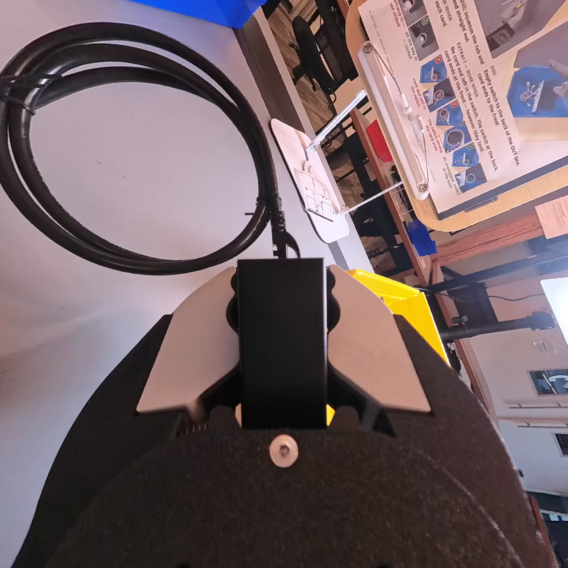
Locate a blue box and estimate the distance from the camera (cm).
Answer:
(199, 9), 30.4 cm

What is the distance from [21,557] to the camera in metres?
0.040

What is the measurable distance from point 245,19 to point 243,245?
489 mm

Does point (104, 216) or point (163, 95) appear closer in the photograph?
point (104, 216)

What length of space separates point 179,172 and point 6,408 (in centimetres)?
19.2

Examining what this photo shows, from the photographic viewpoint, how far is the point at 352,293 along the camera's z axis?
0.104 m

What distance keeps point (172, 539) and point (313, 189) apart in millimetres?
438

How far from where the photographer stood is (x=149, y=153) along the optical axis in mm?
197

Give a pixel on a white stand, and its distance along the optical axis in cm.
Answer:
(313, 184), 42.2 cm

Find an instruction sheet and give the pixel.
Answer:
(445, 101)

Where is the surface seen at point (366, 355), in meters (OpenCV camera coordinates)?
(0.026, 0.022, 0.075)

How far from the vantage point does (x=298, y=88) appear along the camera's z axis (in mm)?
3122

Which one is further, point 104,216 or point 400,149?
point 400,149

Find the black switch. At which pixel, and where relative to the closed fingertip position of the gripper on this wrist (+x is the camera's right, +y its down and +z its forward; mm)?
[281,341], offset (0, 24, -77)

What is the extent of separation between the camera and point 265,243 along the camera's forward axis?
0.280 metres

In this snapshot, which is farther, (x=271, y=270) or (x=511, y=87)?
(x=511, y=87)

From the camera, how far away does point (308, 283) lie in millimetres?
68

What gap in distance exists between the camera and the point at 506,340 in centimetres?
386.2

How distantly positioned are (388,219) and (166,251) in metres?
1.714

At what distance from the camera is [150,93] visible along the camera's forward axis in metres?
0.217

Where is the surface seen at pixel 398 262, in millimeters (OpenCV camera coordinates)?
(789, -146, 1645)

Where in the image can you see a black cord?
(132,249)

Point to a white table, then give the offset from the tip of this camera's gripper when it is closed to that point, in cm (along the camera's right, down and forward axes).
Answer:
(123, 153), offset (-12.0, -8.9, 3.5)
